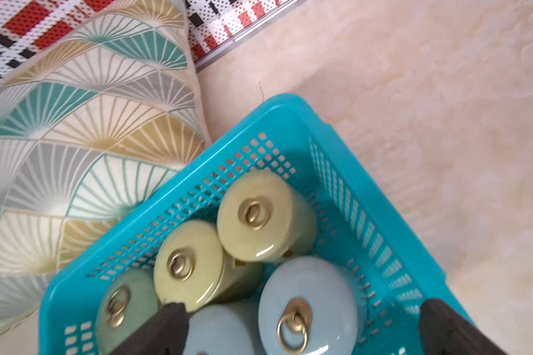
Input: Would you say the yellow canister near <266, 221> is less than 20 cm from the gripper's fingertips?
A) No
B) Yes
Output: B
Input: Quick one: is the basket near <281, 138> leftward of the tool tip?
A) Yes
B) No
Output: A
Input: How far past the fingertips, in the pointing direction, is the basket?
A) 36 cm
B) 20 cm
Output: B
